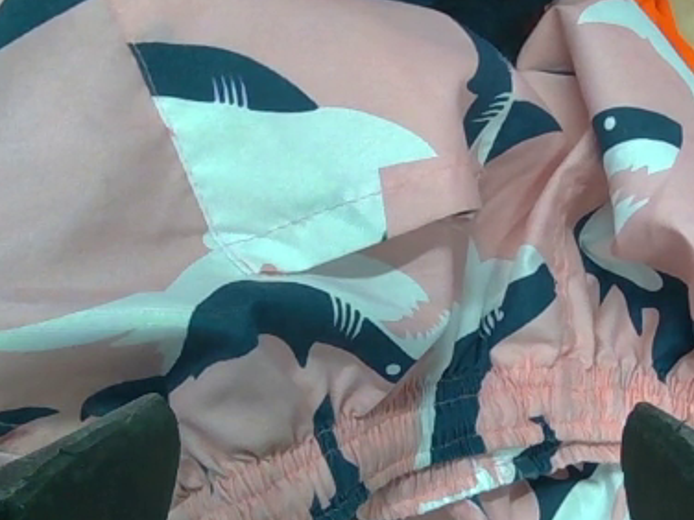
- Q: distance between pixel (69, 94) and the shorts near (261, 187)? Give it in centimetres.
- 5.1 centimetres.
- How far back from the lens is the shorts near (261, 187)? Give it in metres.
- 0.212 metres.
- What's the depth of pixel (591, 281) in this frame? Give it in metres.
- 0.276 metres.
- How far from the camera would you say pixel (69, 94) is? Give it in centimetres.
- 20.7 centimetres.
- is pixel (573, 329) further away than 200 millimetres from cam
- Yes.
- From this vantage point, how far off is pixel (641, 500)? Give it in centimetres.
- 12.8 centimetres.
